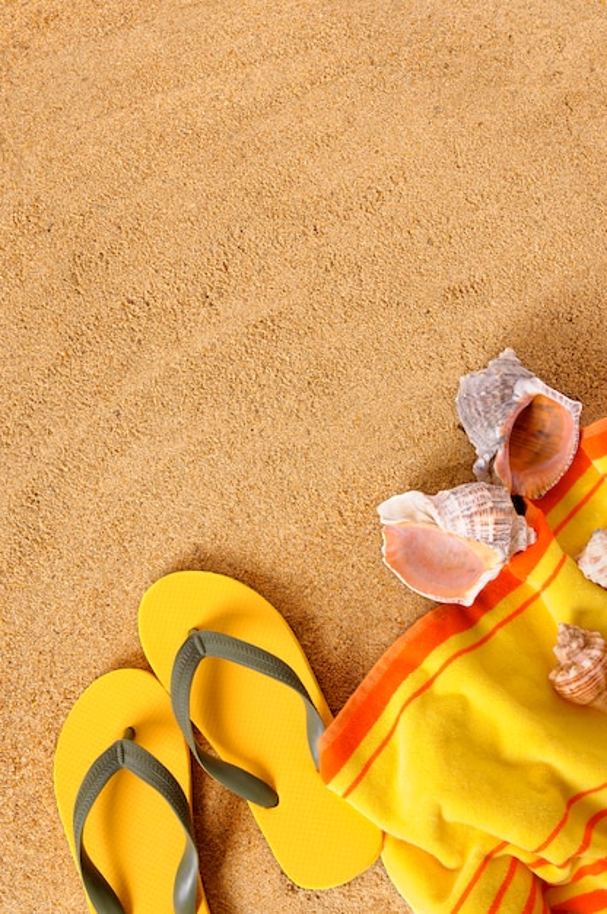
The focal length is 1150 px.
the yellow flip flop located at x=256, y=717 estimated length:
0.268 m
estimated width of the white spotted shell located at x=518, y=427:
0.080 m
the yellow flip flop located at x=256, y=717 grip opening:
0.107 m
